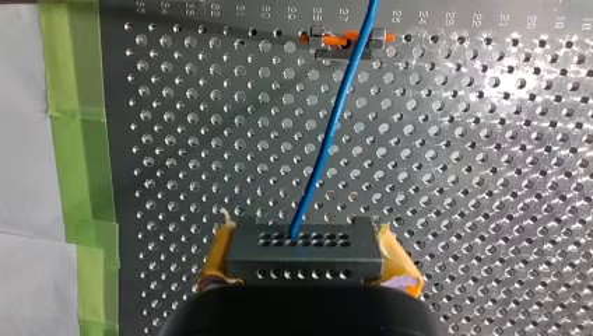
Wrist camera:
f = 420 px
depth of the spot at (x=569, y=154)
Use meters. No need to be exact. about 0.34 m
Depth check: which is nearer the camera, the spot at (x=168, y=258) or the spot at (x=235, y=66)? the spot at (x=235, y=66)
Estimate how far from the lens the spot at (x=10, y=48) is. Use meters. No need to be exact. about 0.35 m
From the spot at (x=463, y=129), how far is the spot at (x=10, y=48) (meters)? No need to be exact. about 0.38 m
What distance is the spot at (x=56, y=227) from the camera at (meters)? No need to be exact. about 0.39 m
How far would I have to move to get from the spot at (x=235, y=66) to the spot at (x=66, y=196) in a straight line (meters)? No need to be exact. about 0.20 m
Find the distance between the spot at (x=66, y=196) and the camera. Use meters. No need to be exact. about 0.38 m
From the camera, how far is the spot at (x=463, y=129) (meters)? No need to be exact. about 0.34 m
